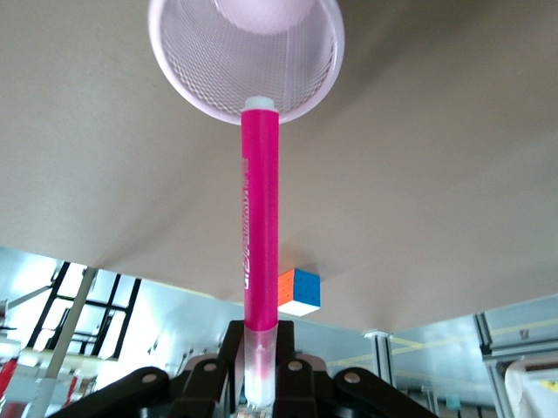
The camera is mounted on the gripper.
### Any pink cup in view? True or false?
True.

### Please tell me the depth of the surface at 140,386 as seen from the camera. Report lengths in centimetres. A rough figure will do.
10 centimetres.

